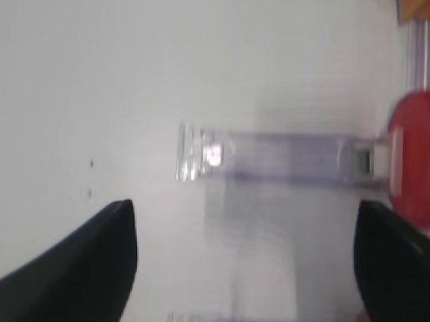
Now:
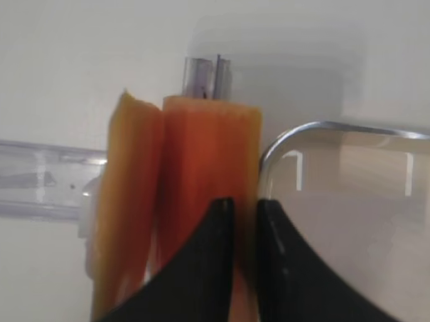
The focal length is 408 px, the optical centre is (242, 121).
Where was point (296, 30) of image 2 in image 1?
out of view
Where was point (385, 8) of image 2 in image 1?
out of view
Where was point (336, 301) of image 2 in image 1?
on the gripper
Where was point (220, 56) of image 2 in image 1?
out of view
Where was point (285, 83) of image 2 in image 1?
out of view
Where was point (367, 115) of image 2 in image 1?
out of view
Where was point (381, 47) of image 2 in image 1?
out of view
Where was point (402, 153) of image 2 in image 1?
out of view
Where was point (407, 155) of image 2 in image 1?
out of view
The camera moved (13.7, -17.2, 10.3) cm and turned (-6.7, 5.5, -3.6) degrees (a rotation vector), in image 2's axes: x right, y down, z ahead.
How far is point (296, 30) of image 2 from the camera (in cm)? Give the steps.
Same point in image 1: out of view, so can't triangulate
Estimated depth ≈ 20.7 cm
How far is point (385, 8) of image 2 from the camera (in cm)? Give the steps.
Same point in image 1: out of view, so can't triangulate
Estimated depth ≈ 21.0 cm
